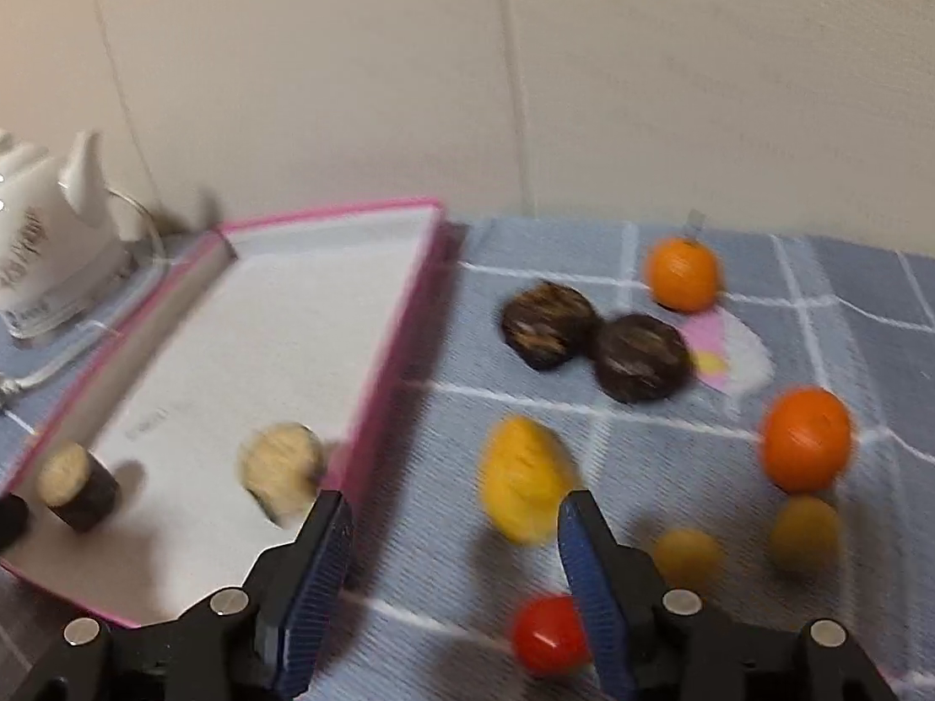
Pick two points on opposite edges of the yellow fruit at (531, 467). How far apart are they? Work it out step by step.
True size ~ 3.9 cm
Endpoints: (496, 528), (553, 430)
Size in the image = sqrt((553 - 496)**2 + (528 - 430)**2) = 113 px
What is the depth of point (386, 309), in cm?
29.3
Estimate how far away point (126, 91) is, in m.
0.389
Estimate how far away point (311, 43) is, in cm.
32.5
